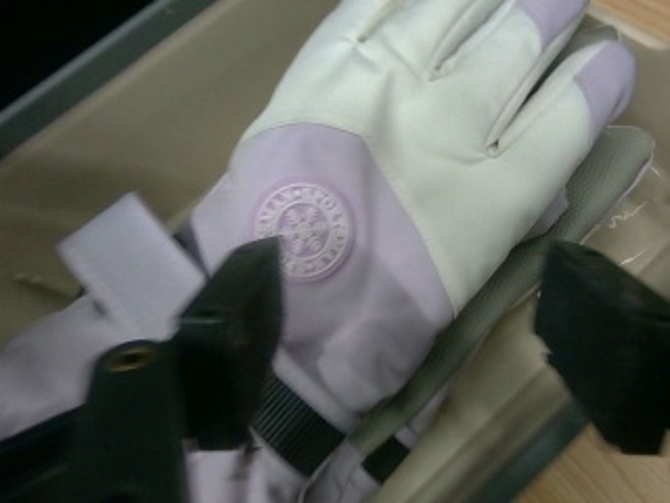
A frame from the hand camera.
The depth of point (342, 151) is 13 centimetres.
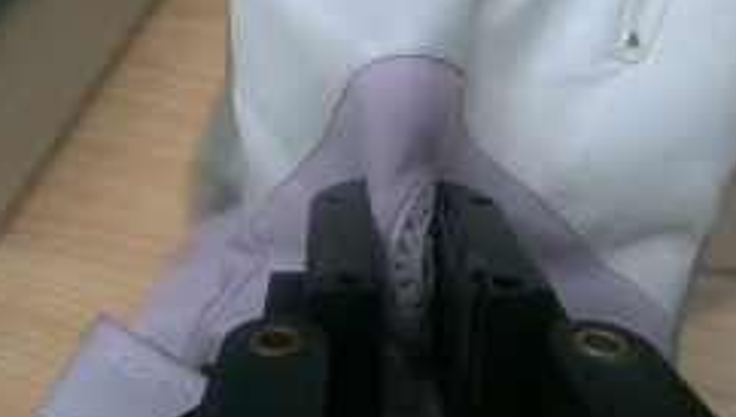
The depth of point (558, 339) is 7 centimetres.
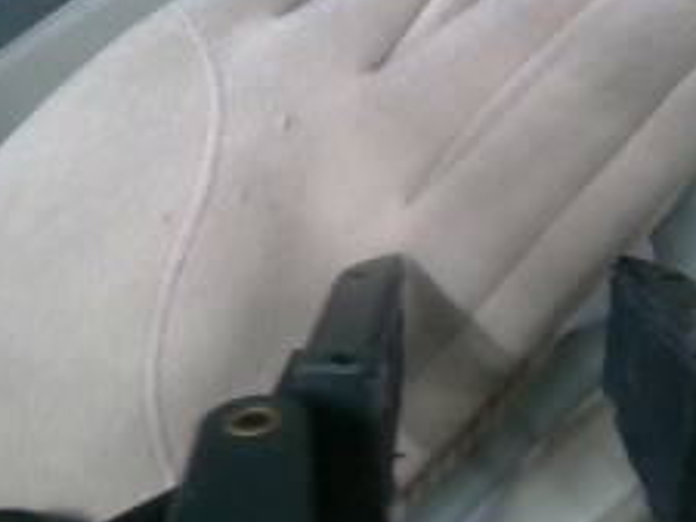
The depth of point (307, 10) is 13 centimetres.
